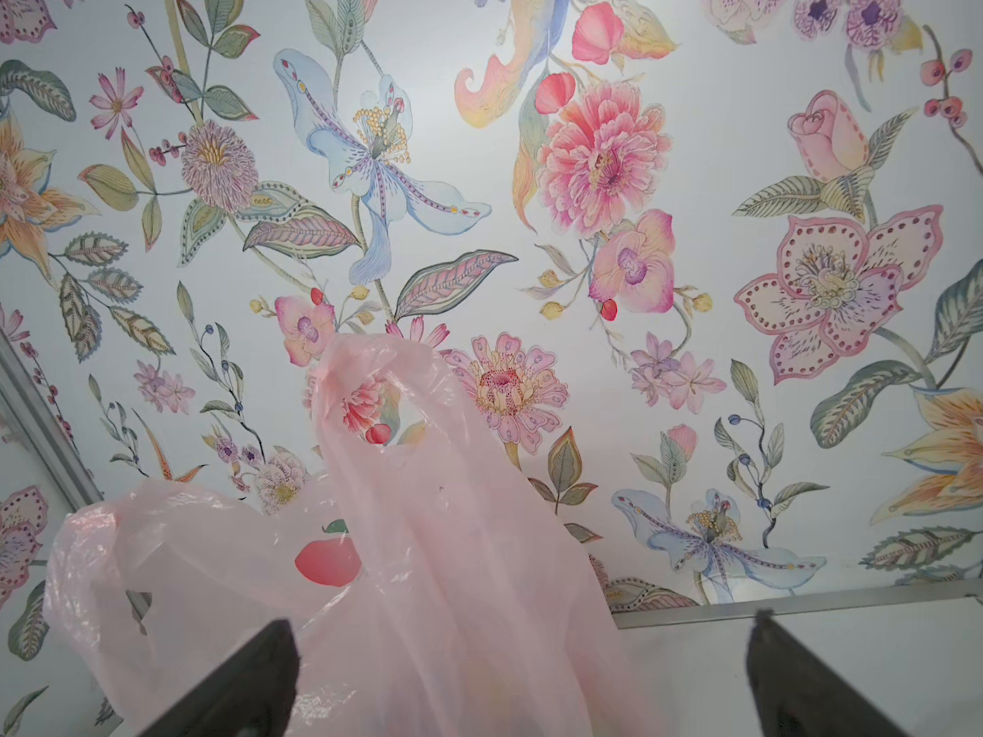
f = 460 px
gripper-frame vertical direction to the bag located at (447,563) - down
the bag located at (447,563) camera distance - 31 cm
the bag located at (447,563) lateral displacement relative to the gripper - 4 cm left
